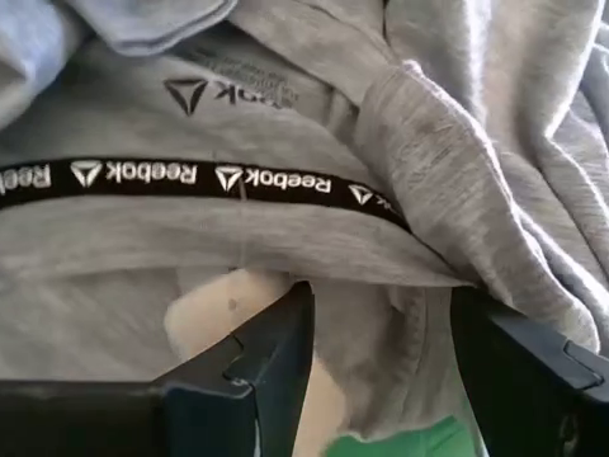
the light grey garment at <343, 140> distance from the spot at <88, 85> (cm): 7
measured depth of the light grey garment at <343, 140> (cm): 11
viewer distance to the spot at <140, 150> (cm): 11
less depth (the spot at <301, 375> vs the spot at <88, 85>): spot at <301, 375>
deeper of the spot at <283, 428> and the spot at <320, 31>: spot at <320, 31>
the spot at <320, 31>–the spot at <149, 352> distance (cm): 10
